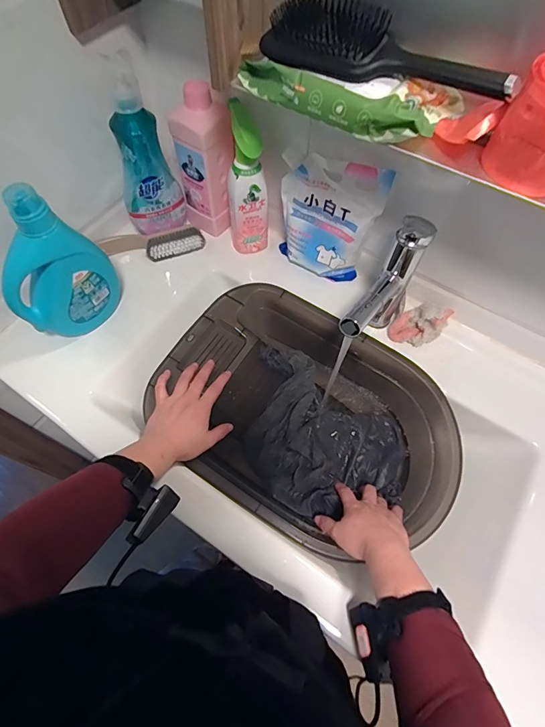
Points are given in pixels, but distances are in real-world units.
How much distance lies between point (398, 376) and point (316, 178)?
13.15 inches

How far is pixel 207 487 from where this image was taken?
0.51 meters

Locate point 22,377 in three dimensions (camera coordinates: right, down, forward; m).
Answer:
(-0.409, 0.024, 0.621)

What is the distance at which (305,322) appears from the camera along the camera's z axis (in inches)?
26.13

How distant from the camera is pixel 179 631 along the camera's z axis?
23.3 centimetres

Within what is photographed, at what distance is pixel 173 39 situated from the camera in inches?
23.85

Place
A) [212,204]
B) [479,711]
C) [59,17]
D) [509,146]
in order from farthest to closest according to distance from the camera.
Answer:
[212,204]
[59,17]
[509,146]
[479,711]

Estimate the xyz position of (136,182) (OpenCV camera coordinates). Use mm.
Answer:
(-222, -297, 623)

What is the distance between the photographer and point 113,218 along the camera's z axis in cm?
70.0

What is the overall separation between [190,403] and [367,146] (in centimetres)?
43.8

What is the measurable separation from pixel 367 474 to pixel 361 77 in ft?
1.74

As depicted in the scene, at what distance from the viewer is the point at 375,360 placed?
0.63 meters

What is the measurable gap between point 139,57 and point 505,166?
0.57m

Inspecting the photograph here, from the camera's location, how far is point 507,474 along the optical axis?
568 millimetres

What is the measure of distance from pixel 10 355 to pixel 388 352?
1.980 ft

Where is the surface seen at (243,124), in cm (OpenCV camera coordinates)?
(-4.1, -33.4, 53.0)

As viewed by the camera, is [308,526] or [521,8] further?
[308,526]

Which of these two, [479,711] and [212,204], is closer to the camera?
[479,711]

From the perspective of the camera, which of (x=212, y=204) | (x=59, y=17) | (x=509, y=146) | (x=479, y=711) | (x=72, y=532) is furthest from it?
(x=212, y=204)

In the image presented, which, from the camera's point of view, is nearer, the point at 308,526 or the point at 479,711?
the point at 479,711

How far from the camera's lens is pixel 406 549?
0.45 meters

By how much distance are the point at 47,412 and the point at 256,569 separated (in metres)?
0.47

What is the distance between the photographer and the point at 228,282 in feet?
2.32
